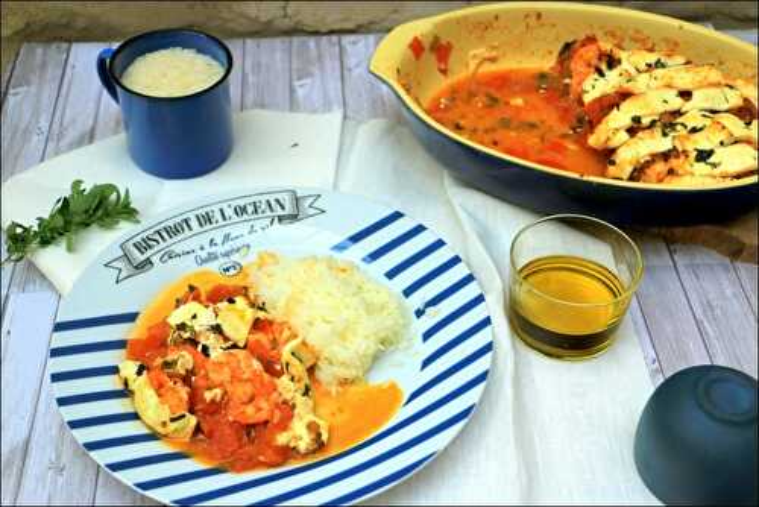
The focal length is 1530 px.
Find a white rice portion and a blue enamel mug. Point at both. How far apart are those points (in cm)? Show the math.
White rice portion: pixel (331, 311), depth ≈ 90.3 cm
Blue enamel mug: pixel (172, 117), depth ≈ 99.3 cm
Gap across the image ≈ 16.2 cm
Depth gap = 99.3 - 90.3 = 9.0 cm
Straight-line distance = sqrt(gap across the image^2 + depth gap^2) = sqrt(16.2^2 + 9.0^2) = 18.5 cm
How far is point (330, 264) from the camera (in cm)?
93.8
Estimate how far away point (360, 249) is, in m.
0.962
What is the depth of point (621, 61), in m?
1.060
